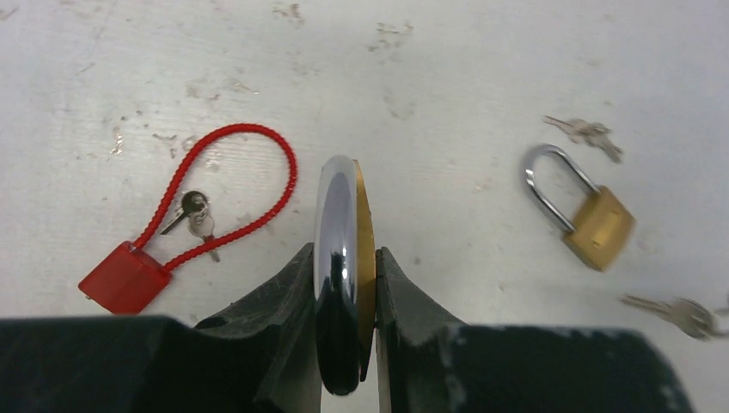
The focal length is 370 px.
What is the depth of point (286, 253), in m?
0.243
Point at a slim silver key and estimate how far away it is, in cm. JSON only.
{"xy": [682, 311], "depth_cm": 35.2}
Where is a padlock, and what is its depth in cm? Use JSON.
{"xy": [598, 230], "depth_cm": 29.9}
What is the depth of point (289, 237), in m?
0.243
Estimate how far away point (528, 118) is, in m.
0.296
